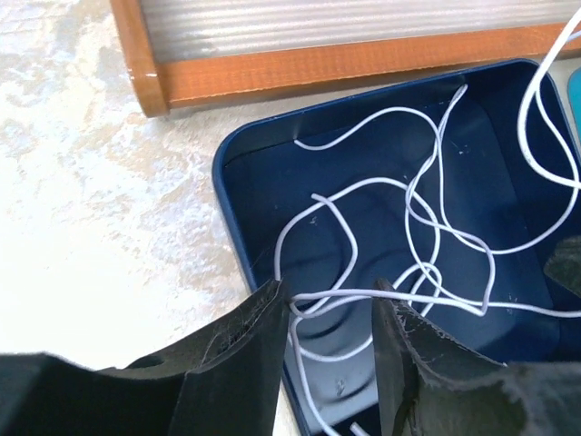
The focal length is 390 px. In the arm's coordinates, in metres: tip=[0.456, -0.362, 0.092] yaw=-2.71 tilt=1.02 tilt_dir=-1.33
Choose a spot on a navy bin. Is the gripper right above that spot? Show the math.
Navy bin: pixel (506, 203)
Where the gripper would land: (298, 286)
Offset right in the image ≈ 0.137 m
Offset up in the image ≈ 0.054 m
Image right, in the arm's axes = (cos(yaw), sin(yaw)) = (cos(-2.71), sin(-2.71)) = (-0.908, -0.418)
Image up, in the arm's axes = (-sin(yaw), cos(yaw)) = (0.418, -0.908)
Move = offset right × image right + offset up × image up = 0.137 × (-0.908, -0.418) + 0.054 × (0.418, -0.908) = (-0.102, -0.106) m
New position = tip + move = (0.456, -0.362) + (-0.102, -0.106) = (0.354, -0.468) m
Length of the move = √((-0.102)² + (-0.106)²) = 0.147 m
Lined up (within 0.02 m)? 0.147 ≥ 0.02, so no
